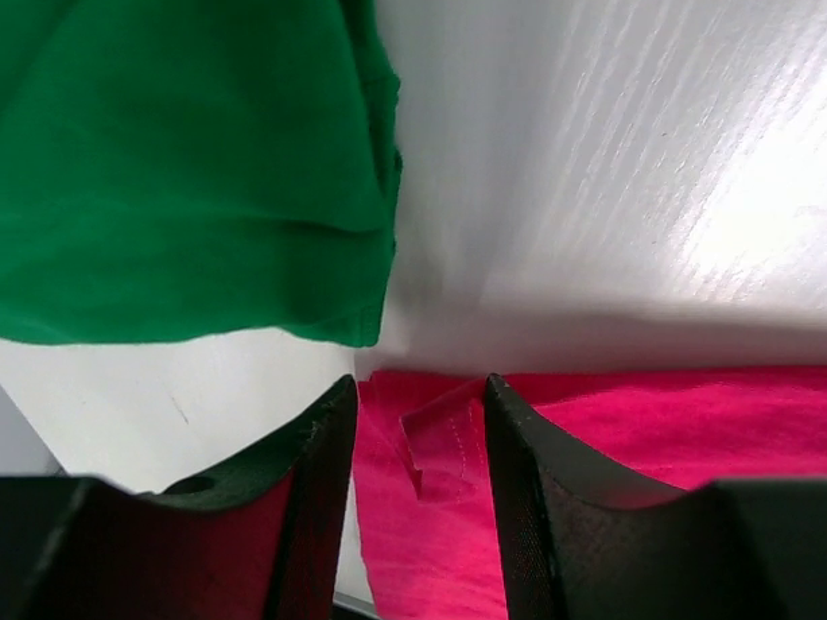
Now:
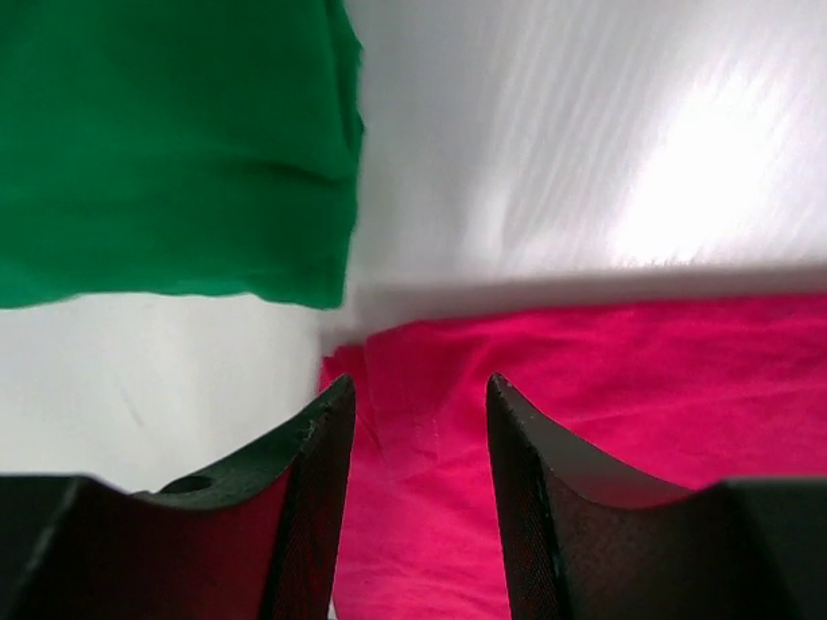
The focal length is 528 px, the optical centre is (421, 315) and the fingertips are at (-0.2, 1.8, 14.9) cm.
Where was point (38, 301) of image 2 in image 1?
[67, 341]
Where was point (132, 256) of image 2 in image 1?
[152, 310]
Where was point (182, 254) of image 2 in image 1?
[204, 309]
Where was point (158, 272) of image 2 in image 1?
[180, 326]
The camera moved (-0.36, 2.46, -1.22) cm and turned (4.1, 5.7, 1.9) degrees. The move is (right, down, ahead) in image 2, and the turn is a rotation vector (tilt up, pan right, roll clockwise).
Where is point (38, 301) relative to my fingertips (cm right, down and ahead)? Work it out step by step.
Match in image 1: (67, 341)
Lens distortion: small
Corrected for the turn = (67, 341) rotated by (-4.1, -5.7, -1.9) degrees = (-16, 396)
Parallax in y = 396 - 301 = 95 px
Pixels from centre = 396 - 315 = 81 px
Depth = (focal length * move down - pixels from centre * move ahead) / parallax = (528 * 2.46 - 81 * (-1.22)) / 95 = (1298.88 - (-98.82)) / 95 = 1397.7 / 95 = 14.7 cm
Right of the camera = (x - centre x) * depth / focal length = (38 - 421) * 14.7 / 528 = -10.7 cm
Down from the camera = (y - centre y) * depth / focal length = (301 - 315) * 14.7 / 528 = -0.4 cm
From the fingertips = (right, down, depth) - fingertips = (-10.7, -0.4, 14.7) - (-0.2, 1.8, 14.9) = (-10.5, -2.2, -0.2) cm
Between the fingers? no
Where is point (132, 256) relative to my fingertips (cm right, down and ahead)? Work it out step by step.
Match in image 1: (152, 310)
Lens distortion: small
Corrected for the turn = (152, 310) rotated by (-4.1, -5.7, -1.9) degrees = (82, 359)
Parallax in y = 359 - 256 = 103 px
Pixels from centre = 359 - 315 = 44 px
Depth = (focal length * move down - pixels from centre * move ahead) / parallax = (528 * 2.46 - 44 * (-1.22)) / 103 = (1298.88 - (-53.68)) / 103 = 1352.56 / 103 = 13.1 cm
Right of the camera = (x - centre x) * depth / focal length = (132 - 421) * 13.1 / 528 = -7.2 cm
Down from the camera = (y - centre y) * depth / focal length = (256 - 315) * 13.1 / 528 = -1.5 cm
From the fingertips = (right, down, depth) - fingertips = (-7.2, -1.5, 13.1) - (-0.2, 1.8, 14.9) = (-7.0, -3.3, -1.8) cm
Between the fingers? no
